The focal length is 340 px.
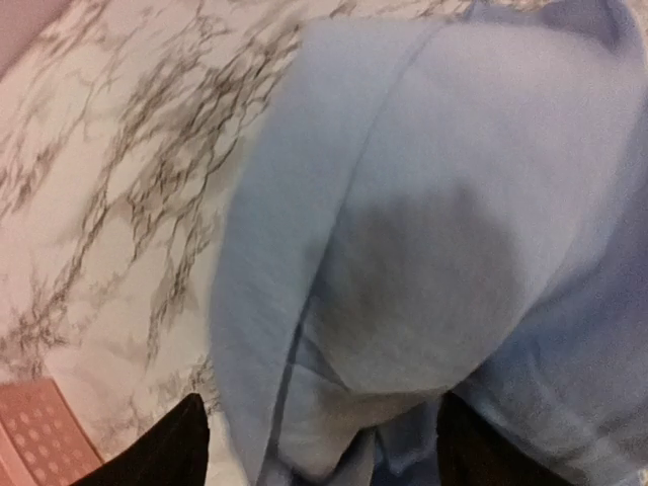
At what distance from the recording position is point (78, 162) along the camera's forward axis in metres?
0.256

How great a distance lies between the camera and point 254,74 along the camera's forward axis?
25.0cm

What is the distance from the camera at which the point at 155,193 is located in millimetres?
245

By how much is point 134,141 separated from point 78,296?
0.459ft

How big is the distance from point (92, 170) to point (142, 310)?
5.19 inches

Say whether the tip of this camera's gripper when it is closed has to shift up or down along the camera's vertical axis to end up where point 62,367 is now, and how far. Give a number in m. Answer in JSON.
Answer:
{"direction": "down", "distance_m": 0.063}

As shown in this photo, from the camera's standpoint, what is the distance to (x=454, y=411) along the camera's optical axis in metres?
0.083

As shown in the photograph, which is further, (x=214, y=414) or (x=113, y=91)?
(x=113, y=91)

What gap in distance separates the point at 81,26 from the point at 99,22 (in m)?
0.031

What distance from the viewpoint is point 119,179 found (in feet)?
0.819

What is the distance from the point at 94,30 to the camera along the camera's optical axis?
10.90 inches

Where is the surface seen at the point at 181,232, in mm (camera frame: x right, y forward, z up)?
(-102, 240, 4)

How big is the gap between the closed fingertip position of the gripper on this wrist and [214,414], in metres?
0.169

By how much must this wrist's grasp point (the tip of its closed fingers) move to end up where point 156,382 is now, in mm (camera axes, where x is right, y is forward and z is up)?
(-126, 135, -57)

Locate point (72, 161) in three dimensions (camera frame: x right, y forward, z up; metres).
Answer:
(-0.229, 0.257, 0.071)

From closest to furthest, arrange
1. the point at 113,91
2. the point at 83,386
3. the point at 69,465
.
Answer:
the point at 69,465 < the point at 83,386 < the point at 113,91

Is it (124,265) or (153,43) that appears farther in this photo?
(153,43)

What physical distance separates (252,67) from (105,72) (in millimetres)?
158

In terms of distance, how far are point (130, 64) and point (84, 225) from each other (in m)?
0.156

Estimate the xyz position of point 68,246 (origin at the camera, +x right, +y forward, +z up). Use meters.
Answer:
(-0.221, 0.248, -0.007)

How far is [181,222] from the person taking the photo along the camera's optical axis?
0.789ft

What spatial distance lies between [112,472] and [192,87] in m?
0.274

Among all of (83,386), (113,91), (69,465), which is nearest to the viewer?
(69,465)

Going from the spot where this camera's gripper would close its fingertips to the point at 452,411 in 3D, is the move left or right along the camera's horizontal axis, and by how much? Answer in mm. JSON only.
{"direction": "right", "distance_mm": 36}

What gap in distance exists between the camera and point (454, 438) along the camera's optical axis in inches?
3.12

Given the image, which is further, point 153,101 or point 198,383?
point 153,101

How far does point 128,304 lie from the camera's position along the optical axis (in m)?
0.237
